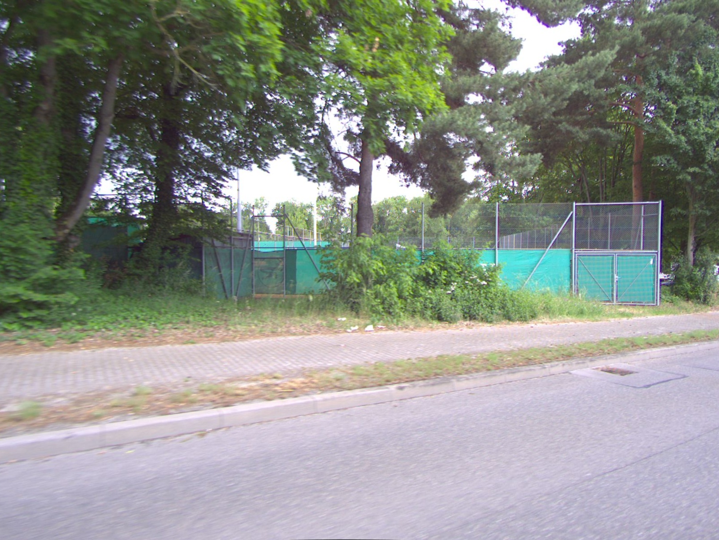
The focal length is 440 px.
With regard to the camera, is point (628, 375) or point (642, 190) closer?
point (628, 375)

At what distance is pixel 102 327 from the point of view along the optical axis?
7569 mm

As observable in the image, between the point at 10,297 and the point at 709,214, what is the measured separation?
2380cm

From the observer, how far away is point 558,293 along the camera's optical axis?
16.3 m

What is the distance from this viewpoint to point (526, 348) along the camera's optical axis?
7680mm

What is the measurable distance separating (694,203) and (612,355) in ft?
51.2

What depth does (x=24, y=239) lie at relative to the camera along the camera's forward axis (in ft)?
24.7

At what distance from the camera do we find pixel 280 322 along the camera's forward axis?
8.98m

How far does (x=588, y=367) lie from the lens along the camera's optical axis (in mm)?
7041

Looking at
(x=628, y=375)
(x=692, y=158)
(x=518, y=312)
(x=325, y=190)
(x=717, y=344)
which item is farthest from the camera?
(x=692, y=158)

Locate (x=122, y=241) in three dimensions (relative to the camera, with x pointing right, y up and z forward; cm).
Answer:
(-841, 95, 1546)

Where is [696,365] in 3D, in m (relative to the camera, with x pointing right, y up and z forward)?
(5.67, -1.54, 7.61)

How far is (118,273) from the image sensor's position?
41.1 ft

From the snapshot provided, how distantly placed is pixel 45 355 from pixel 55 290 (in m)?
2.06

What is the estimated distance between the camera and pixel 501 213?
181 ft

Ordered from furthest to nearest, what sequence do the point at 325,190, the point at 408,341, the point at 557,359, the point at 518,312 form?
the point at 325,190 > the point at 518,312 > the point at 408,341 > the point at 557,359

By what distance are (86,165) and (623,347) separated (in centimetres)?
1242

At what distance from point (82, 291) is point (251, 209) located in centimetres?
1228

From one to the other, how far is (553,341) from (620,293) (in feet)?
38.8

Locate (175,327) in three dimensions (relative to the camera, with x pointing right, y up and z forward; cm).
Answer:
(-340, -102, 808)

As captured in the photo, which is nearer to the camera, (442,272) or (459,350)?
(459,350)

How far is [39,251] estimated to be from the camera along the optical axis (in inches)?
288
